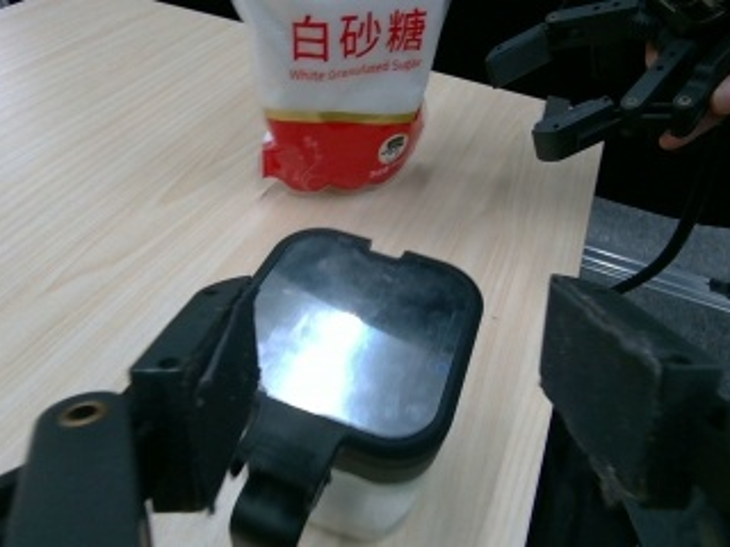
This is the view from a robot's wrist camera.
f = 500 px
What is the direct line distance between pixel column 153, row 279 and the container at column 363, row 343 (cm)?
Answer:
16.7
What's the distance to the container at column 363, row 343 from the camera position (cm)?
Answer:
14.4
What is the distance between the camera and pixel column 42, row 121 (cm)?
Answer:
36.1
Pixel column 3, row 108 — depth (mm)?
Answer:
370
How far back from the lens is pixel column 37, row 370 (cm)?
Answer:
22.4
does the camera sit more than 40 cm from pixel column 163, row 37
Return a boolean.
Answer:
true
